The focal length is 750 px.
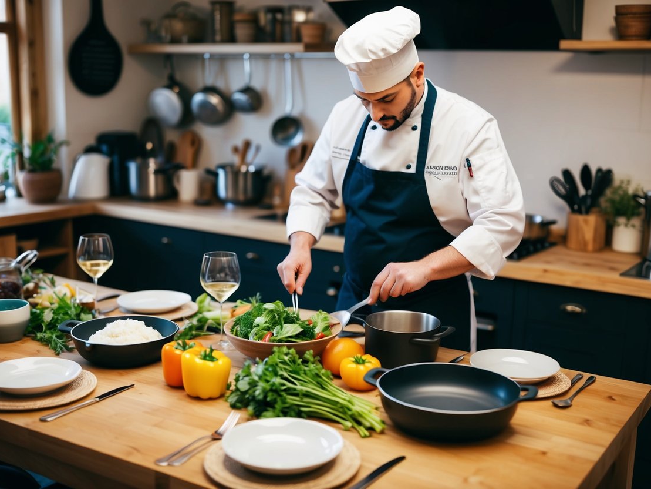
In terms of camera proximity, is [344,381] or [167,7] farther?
[167,7]

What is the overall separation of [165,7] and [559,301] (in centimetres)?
301

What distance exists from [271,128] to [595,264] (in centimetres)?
194

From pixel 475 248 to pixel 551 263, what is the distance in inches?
38.9

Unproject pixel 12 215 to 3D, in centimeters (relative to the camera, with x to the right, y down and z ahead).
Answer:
(-148, -13, 354)

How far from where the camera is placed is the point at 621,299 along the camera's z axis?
2646mm

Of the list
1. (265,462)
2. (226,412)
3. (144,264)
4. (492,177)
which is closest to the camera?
(265,462)

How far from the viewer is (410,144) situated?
86.0 inches

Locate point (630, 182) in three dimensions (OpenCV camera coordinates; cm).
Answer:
(127, -26, 314)

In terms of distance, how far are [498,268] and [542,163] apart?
1484 millimetres

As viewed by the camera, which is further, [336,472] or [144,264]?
[144,264]

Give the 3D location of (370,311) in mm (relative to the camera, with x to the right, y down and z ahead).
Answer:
(135, 202, 2279)

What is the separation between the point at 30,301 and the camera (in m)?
2.11

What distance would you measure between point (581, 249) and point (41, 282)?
81.9 inches

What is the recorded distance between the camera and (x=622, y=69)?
3.10m

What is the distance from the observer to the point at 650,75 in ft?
9.99

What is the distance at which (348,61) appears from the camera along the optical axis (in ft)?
6.50

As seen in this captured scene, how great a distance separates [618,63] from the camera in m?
3.11

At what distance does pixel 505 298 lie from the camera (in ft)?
9.38

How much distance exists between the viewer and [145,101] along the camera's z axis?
14.8 feet

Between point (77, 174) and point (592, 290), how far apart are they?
2.70m

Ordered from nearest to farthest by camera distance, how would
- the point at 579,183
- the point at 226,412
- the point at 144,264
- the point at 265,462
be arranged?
the point at 265,462 < the point at 226,412 < the point at 579,183 < the point at 144,264

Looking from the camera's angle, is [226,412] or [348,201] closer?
[226,412]
